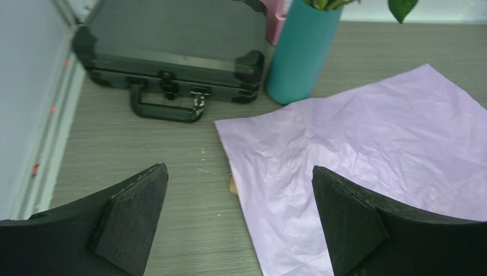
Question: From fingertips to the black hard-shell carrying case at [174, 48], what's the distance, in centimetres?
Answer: 35.0 cm

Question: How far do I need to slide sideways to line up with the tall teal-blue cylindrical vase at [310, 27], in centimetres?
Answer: 10.1 cm to the right

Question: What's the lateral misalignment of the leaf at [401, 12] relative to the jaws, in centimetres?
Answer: 18.1 cm to the right

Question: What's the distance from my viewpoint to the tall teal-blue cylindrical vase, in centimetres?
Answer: 35.6 cm

